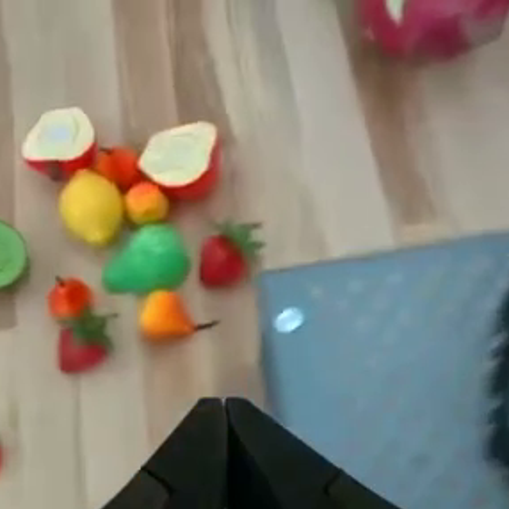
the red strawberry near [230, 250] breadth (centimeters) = 3.6
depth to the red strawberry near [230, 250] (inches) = 14.6
